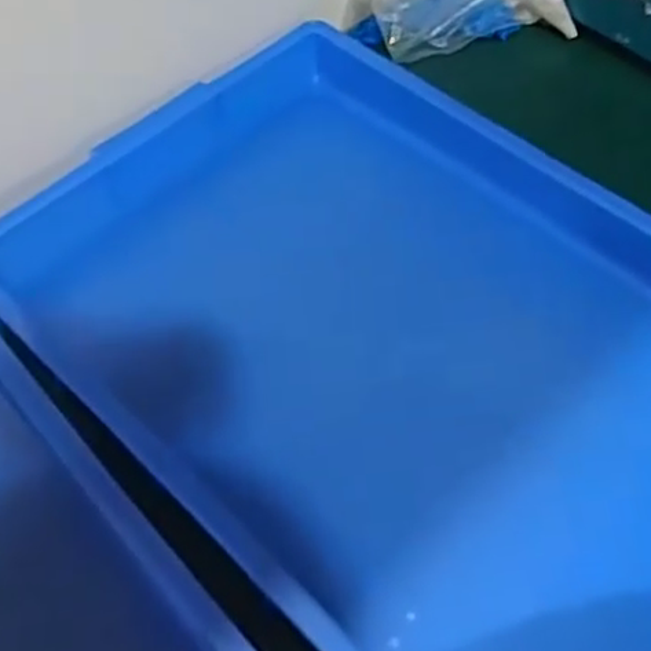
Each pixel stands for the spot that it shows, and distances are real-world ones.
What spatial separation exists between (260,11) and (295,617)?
41.3 centimetres

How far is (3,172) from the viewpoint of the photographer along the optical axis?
52.5 cm

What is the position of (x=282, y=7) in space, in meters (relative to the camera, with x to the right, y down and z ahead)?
(-0.032, -0.236, 0.599)

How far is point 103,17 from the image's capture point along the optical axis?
53.1 centimetres

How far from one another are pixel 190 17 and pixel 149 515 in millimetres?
343

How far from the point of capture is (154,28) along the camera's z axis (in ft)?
1.83

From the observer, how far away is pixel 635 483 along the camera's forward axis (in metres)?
0.48

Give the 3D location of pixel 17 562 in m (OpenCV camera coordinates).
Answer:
(-0.143, 0.105, 0.428)

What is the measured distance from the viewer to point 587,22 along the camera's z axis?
61.7cm

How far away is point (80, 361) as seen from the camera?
46.0cm

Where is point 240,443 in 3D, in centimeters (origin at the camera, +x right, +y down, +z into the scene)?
(-4.2, 5.5, 43.7)

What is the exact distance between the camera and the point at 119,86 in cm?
56.2

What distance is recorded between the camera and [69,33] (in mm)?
518

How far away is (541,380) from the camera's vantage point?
51.0 cm
